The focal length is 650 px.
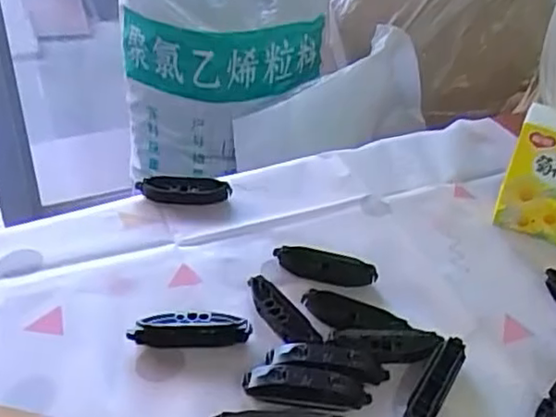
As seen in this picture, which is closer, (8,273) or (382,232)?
(8,273)

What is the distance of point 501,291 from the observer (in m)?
0.501

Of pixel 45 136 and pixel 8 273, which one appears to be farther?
pixel 45 136

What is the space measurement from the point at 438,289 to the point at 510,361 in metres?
0.077

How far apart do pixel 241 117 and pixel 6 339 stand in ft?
2.027

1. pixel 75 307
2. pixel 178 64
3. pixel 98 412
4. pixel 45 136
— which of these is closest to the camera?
pixel 98 412

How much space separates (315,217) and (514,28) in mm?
642

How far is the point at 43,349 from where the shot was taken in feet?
1.456

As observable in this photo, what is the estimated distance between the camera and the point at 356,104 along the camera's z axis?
963 millimetres

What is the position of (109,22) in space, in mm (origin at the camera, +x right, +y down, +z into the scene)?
(-558, -617, 2177)

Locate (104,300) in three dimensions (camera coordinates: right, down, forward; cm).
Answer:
(-12.5, 6.6, 47.6)

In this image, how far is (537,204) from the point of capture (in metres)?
0.543

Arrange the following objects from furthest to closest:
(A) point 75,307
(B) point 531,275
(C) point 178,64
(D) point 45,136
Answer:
(D) point 45,136, (C) point 178,64, (B) point 531,275, (A) point 75,307

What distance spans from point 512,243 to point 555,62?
15.7 centimetres

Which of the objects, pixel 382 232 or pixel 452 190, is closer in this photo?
pixel 382 232

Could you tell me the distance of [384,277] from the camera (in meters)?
0.510

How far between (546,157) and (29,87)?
1.322 m

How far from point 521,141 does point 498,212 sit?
0.253 feet

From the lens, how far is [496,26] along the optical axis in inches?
39.94

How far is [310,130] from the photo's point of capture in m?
1.007

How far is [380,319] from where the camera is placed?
453 millimetres

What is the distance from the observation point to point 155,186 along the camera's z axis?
1.854 feet

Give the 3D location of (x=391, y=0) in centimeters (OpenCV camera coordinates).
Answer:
(19.5, -35.6, 109.9)
